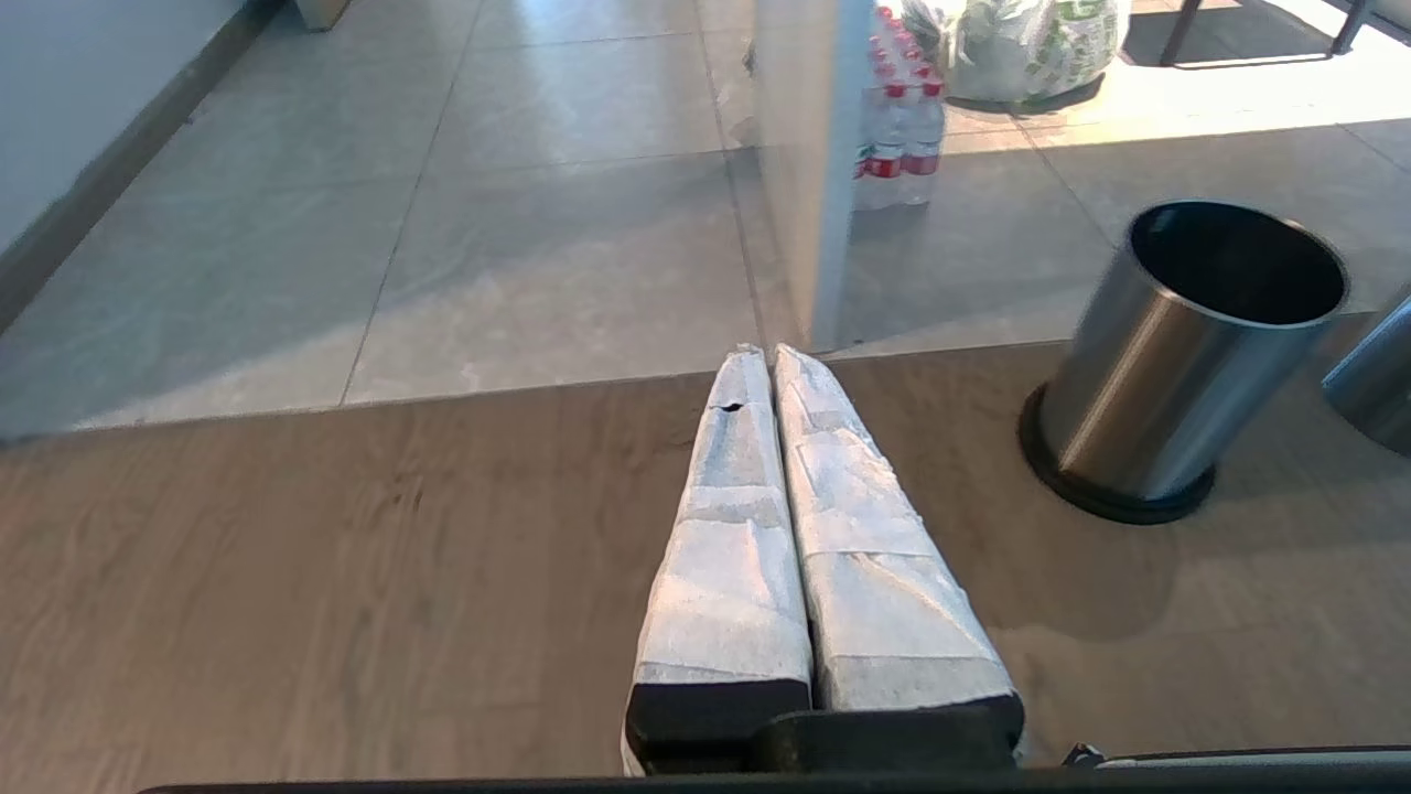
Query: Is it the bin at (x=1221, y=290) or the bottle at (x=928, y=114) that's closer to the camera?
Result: bin
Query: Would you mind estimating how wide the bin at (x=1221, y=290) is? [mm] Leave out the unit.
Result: 189
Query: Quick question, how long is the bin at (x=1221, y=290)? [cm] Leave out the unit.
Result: 36.1
